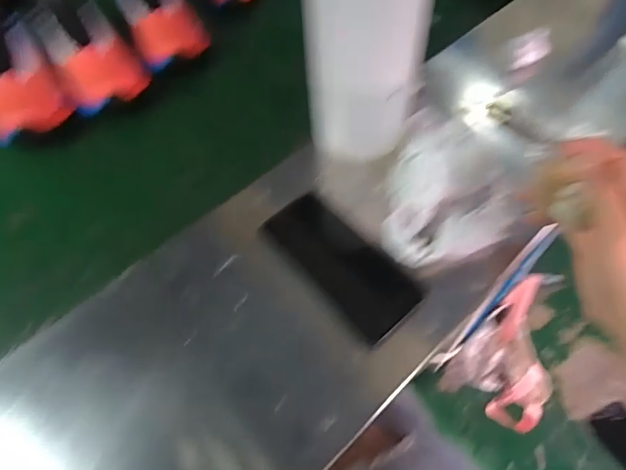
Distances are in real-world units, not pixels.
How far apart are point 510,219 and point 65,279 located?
42.7 cm

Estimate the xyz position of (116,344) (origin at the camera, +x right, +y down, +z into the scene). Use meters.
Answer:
(-0.161, 0.089, 0.357)

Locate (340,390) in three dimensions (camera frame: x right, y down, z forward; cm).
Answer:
(2.2, 12.1, 33.9)

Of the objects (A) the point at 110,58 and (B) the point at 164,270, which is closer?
(B) the point at 164,270

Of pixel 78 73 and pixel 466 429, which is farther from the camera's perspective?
pixel 466 429

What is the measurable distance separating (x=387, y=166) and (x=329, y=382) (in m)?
0.22

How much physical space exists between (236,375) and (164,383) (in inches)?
2.22

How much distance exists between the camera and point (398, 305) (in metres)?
0.36

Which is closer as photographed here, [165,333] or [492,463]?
[165,333]

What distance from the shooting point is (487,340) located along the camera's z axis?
85.6cm

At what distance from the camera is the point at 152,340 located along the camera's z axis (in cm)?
35.9

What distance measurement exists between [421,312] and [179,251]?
0.23m

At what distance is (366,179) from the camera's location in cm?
43.6

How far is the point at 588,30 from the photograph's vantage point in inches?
25.03

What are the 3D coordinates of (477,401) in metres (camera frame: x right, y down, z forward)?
(0.388, 0.391, 1.023)

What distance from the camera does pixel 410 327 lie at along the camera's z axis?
1.183 feet

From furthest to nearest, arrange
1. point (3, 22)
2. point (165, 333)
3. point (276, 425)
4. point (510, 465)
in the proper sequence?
point (510, 465) → point (3, 22) → point (165, 333) → point (276, 425)

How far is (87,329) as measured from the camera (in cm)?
36.2

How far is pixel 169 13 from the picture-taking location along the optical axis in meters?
0.59

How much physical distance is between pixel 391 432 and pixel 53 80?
556mm

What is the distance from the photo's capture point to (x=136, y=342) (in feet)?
1.17

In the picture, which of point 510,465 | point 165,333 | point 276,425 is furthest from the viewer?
point 510,465

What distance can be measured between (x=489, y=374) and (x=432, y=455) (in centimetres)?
58.8
